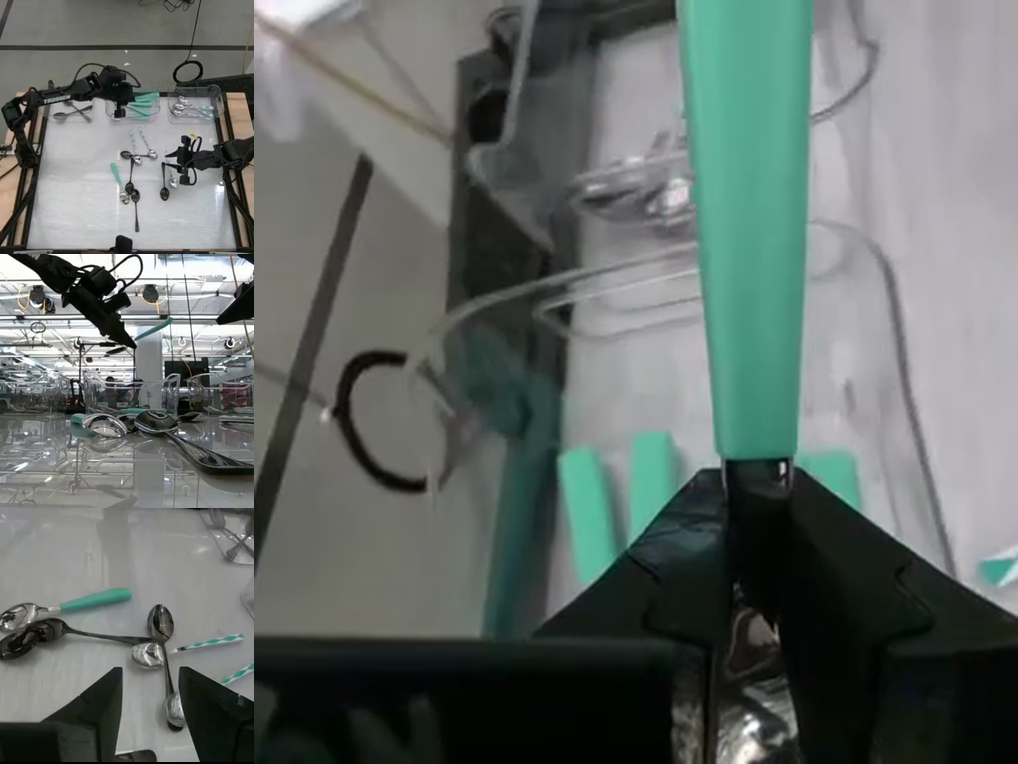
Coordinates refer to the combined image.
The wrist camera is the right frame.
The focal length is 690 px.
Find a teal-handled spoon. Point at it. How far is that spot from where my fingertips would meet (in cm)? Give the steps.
Where the fingertips would meet: at (747, 507), depth ≈ 11.0 cm
Teal-handled spoon: at (745, 234), depth ≈ 8.8 cm
Forward = object depth - fingertip depth = 8.8 - 11.0 = -2.2 cm
Right of the fingertips ≈ -0.2 cm
Down from the fingertips ≈ -3.9 cm
Total distance = √(forward² + right² + down²) = √((-2.2)² + (-0.2)² + (-3.9)²) = 4.5 cm
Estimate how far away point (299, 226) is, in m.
1.96
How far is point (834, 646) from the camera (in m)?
0.07
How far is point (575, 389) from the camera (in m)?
0.34
